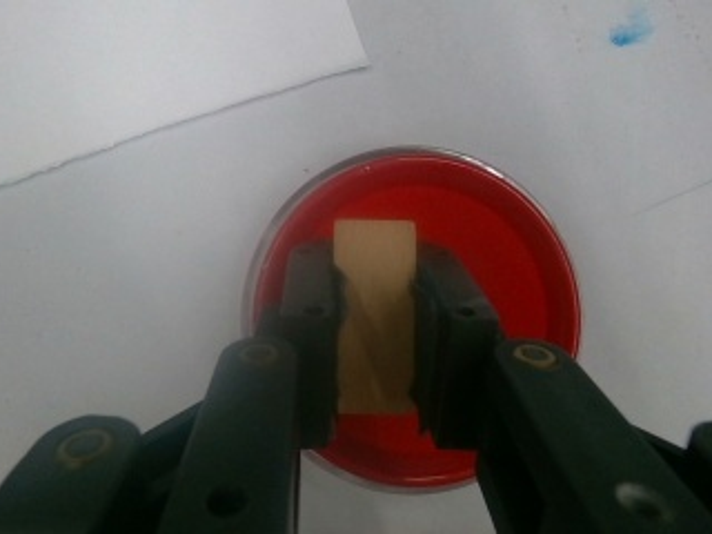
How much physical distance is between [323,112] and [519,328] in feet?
0.238

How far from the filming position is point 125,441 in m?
0.059

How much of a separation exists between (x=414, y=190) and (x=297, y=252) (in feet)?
0.110

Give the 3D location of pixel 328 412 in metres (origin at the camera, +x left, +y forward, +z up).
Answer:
(0.005, 0.078, -0.024)

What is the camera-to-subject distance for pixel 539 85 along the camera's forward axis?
133 mm

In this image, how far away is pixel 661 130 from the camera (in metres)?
0.137

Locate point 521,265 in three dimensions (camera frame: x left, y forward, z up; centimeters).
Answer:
(-3.9, 11.7, 0.0)

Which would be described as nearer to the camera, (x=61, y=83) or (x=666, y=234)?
(x=61, y=83)

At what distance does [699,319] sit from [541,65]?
8.1cm

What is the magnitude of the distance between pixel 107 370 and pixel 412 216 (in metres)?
0.083

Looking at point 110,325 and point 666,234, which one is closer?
point 110,325

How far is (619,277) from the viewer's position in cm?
13.4

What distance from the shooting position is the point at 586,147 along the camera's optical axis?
0.134m

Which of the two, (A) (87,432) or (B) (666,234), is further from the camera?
(B) (666,234)

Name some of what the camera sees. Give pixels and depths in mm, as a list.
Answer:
- red dish (515, 239): 117 mm
- wooden block (377, 317): 92 mm

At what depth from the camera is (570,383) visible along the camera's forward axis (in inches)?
2.65

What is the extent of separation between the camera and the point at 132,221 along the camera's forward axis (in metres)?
0.117

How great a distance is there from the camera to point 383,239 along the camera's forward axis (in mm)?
95
